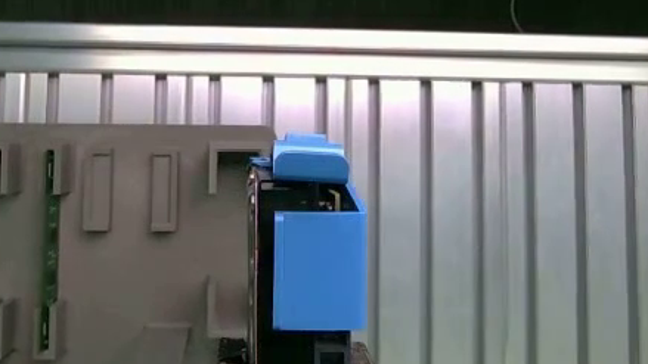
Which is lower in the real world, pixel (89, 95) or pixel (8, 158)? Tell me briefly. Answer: Of pixel (89, 95) and pixel (8, 158), pixel (89, 95) is lower.
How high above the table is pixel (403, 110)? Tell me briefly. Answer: Measured up from the table, pixel (403, 110) is at 0.0 cm.
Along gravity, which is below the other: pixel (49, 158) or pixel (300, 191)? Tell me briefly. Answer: The one that's lower is pixel (49, 158).
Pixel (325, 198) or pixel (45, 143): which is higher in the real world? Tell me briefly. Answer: Of pixel (325, 198) and pixel (45, 143), pixel (325, 198) is higher.
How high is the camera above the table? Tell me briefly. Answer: The camera is 43.1 cm above the table.
